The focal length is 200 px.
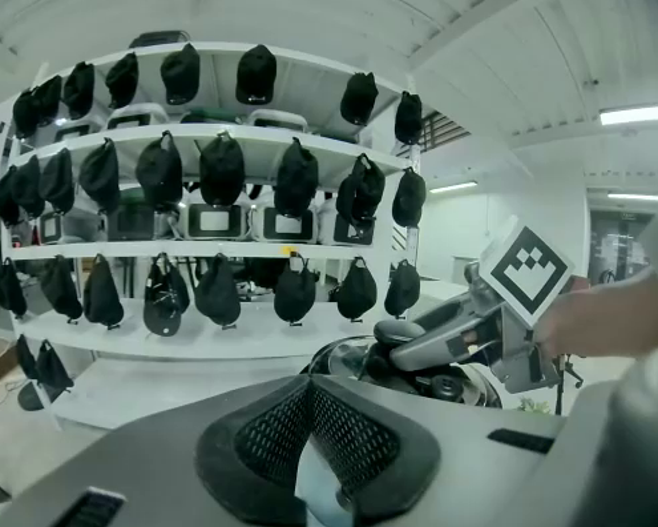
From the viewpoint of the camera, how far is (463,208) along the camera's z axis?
3990 mm

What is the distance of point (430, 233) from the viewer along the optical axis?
4676 millimetres

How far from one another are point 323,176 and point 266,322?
2.742 ft

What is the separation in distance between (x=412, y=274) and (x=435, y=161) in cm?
408.0

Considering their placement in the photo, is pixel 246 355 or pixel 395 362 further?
pixel 246 355

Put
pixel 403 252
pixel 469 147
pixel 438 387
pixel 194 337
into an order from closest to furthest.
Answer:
pixel 438 387
pixel 194 337
pixel 403 252
pixel 469 147

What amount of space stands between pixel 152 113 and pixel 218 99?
1.312ft

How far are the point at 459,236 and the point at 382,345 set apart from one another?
480.7 cm

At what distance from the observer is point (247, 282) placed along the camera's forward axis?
1949 mm

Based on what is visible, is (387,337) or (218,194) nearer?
(387,337)

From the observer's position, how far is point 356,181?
28.51 inches

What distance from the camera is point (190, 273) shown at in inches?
68.68

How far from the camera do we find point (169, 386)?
845 millimetres

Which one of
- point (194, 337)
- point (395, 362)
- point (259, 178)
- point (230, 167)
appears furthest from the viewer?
point (259, 178)

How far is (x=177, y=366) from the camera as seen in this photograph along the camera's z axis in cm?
103.8

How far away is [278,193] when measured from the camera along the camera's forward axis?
67.0cm

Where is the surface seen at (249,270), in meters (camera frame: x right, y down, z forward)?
(-0.769, 0.067, 1.845)

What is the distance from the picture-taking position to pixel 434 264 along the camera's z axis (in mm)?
4573

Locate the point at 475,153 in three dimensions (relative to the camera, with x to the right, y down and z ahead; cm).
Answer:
(270.7, -202.0, 309.9)

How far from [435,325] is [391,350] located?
76 mm

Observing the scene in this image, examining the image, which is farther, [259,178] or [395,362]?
[259,178]

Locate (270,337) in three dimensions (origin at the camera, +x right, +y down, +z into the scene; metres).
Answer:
(-0.248, 0.318, 0.804)

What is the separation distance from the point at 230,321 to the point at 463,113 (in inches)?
118.75
